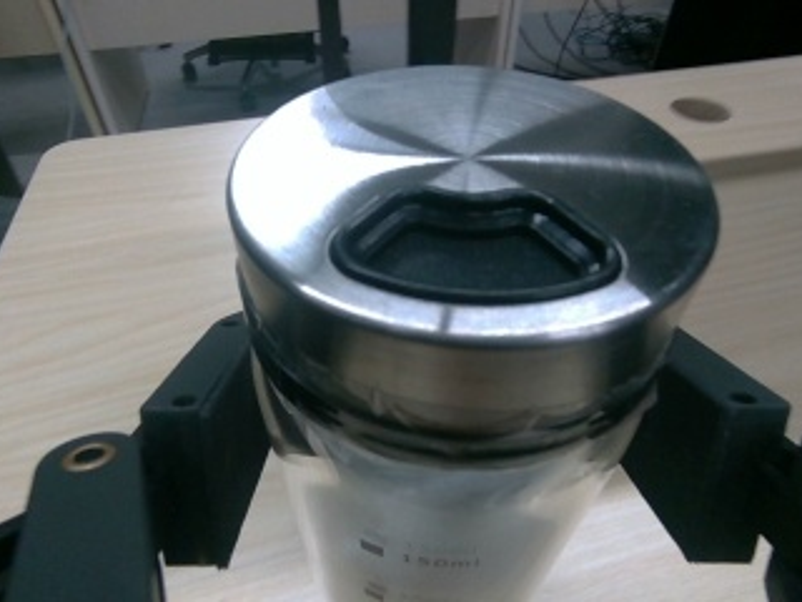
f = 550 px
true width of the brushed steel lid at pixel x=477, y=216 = 5.1 cm
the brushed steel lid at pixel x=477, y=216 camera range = 6.5 cm
